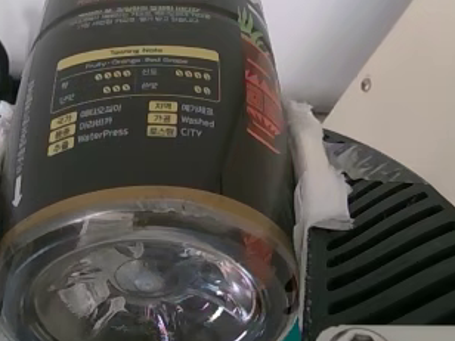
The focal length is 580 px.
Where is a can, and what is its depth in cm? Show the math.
Pixel: (148, 264)
Opposite edges: (8, 154), (288, 154)
Size in pixels = 288 - 8 = 280 px
Real size ≈ 5.1 cm
Depth = focal length · real size / size in pixels = 580 · 5.1 / 280 = 10.6 cm
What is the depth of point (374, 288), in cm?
7.9
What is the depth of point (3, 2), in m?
0.545
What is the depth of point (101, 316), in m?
0.104
